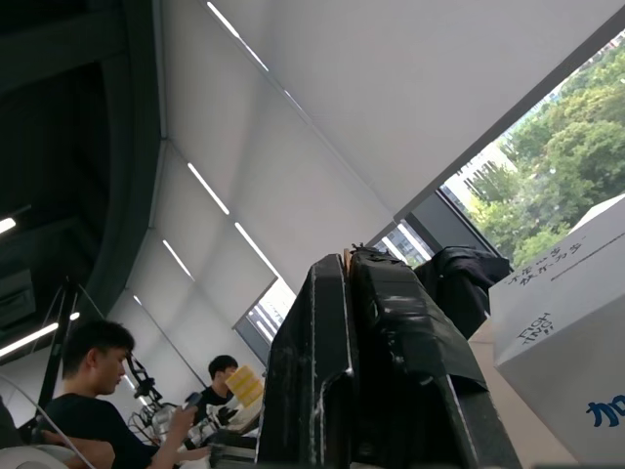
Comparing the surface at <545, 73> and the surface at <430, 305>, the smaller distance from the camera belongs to the surface at <430, 305>.
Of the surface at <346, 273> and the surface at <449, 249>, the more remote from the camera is the surface at <449, 249>.
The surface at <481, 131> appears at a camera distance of 1172 millimetres.
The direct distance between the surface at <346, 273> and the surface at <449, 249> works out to 1034 millimetres.
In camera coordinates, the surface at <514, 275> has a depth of 278 millimetres.
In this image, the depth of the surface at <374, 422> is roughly 64 millimetres.
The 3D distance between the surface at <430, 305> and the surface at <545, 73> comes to 1188 millimetres.
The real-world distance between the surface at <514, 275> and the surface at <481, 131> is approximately 1034 millimetres.
